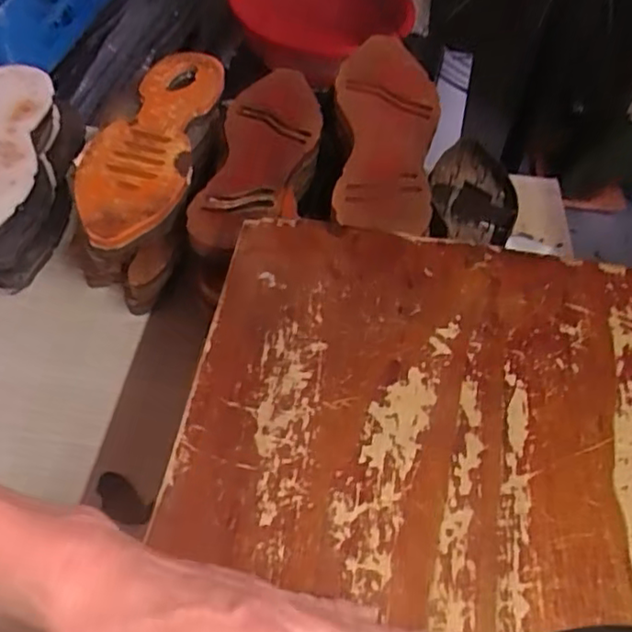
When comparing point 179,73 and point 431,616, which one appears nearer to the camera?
point 431,616

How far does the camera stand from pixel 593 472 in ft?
1.29

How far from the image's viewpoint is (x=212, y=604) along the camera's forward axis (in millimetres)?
265

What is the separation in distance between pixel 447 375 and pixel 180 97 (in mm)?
444

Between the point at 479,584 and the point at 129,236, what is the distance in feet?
1.28

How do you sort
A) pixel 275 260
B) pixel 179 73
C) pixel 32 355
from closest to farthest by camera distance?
pixel 275 260, pixel 32 355, pixel 179 73

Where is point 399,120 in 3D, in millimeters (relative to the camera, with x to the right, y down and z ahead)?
(88, -207, 688)

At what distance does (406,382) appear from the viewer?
423 mm

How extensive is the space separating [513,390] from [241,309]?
190 mm

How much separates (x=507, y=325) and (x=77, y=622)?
31.9 cm

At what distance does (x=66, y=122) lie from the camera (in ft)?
2.67

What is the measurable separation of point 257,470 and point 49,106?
56.6cm

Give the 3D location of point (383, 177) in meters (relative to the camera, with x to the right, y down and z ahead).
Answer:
(0.066, -0.135, 0.634)

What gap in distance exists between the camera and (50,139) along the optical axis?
754mm

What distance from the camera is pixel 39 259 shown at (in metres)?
0.69

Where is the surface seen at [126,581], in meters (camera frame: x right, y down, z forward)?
(-0.077, 0.108, 0.264)

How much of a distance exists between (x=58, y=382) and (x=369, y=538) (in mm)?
401

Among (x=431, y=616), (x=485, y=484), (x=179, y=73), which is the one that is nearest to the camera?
(x=431, y=616)

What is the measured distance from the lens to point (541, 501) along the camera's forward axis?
380 millimetres

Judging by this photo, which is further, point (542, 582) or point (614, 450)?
point (614, 450)

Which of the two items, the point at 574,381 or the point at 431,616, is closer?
the point at 431,616

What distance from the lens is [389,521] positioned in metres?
0.37

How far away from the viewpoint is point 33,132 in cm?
70.6
